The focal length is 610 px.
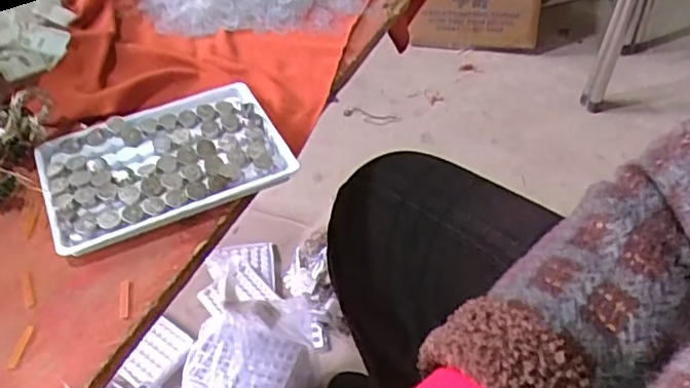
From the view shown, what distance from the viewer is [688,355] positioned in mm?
213

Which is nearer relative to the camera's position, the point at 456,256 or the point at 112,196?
the point at 112,196

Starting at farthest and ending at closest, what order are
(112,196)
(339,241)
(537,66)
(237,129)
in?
(537,66) > (339,241) > (237,129) > (112,196)

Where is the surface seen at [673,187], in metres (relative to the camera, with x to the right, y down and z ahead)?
(0.162, -0.003, 0.301)

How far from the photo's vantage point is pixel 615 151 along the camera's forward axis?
42.28 inches

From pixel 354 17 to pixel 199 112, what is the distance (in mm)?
161

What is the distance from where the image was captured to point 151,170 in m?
0.339

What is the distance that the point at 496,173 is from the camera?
1077 millimetres

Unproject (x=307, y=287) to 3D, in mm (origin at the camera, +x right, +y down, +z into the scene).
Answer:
(-52, 129, 837)

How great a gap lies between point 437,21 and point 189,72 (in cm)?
97.8

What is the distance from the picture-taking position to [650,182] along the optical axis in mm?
321

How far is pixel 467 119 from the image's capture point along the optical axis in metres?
1.204

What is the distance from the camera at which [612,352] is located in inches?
10.58

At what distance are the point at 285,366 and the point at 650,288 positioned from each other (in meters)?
0.549

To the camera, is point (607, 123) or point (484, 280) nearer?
point (484, 280)

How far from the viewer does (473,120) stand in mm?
1192

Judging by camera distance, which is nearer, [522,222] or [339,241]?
[522,222]

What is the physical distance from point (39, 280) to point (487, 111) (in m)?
1.013

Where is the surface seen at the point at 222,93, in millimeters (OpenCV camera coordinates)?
(-78, -64, 388)

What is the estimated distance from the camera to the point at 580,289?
0.286m

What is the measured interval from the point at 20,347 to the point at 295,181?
0.814m

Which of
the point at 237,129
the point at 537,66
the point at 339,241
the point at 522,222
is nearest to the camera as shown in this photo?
the point at 237,129

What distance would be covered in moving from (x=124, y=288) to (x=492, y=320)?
0.176m
